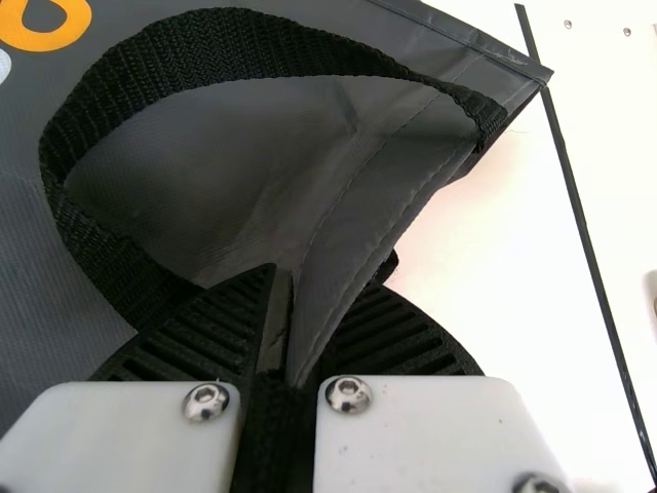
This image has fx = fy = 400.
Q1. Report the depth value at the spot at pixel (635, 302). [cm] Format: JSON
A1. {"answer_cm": 47.9}

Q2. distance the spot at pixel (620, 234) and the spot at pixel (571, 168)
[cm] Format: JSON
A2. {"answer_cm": 10.6}

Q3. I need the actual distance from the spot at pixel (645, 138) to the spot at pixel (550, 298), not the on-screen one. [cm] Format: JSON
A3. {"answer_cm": 32.0}

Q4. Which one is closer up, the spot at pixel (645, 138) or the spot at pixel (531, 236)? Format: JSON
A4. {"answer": "spot at pixel (531, 236)"}

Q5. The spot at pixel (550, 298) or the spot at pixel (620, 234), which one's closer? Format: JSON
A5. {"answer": "spot at pixel (550, 298)"}

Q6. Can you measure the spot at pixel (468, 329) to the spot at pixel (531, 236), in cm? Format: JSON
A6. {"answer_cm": 13.7}

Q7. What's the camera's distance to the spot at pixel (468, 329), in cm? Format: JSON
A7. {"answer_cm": 38.3}

